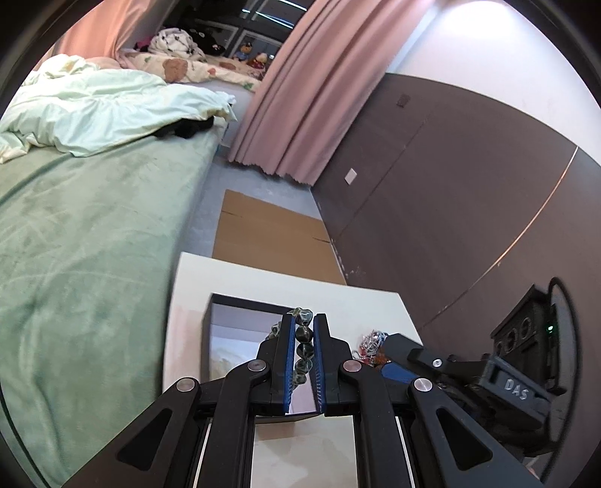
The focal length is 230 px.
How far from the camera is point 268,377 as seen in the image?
0.071 metres

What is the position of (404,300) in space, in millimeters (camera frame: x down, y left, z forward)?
(158, -410, 855)

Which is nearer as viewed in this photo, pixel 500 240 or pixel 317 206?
pixel 500 240

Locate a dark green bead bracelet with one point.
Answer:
(302, 345)

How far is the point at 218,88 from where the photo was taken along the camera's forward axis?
1143 millimetres

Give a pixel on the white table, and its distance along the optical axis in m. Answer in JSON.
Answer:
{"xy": [286, 278], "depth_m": 0.359}

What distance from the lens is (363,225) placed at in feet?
3.907

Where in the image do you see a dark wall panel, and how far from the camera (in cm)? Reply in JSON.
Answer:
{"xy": [469, 188], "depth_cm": 66.5}

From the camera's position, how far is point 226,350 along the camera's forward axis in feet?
0.752

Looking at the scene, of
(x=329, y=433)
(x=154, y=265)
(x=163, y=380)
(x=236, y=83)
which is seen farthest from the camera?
(x=236, y=83)

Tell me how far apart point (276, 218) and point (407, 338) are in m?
1.239

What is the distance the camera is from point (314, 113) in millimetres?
1311

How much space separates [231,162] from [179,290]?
158.5 centimetres

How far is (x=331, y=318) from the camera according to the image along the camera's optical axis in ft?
1.132

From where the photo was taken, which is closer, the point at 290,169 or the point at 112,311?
the point at 112,311

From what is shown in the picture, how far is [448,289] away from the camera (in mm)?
693

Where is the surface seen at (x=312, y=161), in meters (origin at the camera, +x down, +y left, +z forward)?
(-0.734, -0.076, 1.588)

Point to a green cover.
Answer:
[94, 244]

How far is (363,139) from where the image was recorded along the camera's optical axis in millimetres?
1331

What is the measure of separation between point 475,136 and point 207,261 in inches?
40.47

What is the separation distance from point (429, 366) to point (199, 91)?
872 millimetres

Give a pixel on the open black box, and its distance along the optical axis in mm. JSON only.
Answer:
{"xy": [209, 338], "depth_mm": 178}
